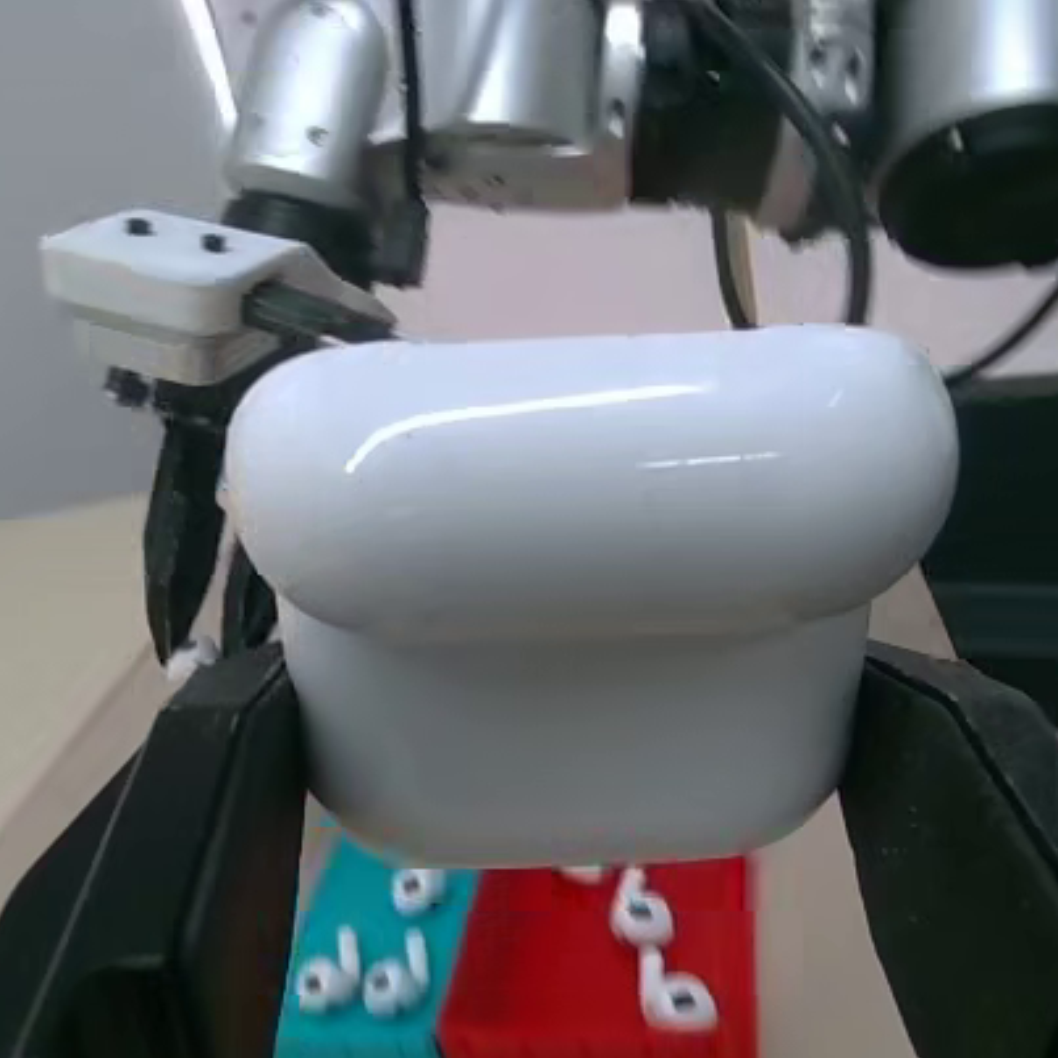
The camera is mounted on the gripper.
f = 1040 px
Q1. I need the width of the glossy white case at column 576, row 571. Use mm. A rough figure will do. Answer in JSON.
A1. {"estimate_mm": 47}

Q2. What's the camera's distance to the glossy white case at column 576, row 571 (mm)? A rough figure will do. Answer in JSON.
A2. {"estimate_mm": 73}

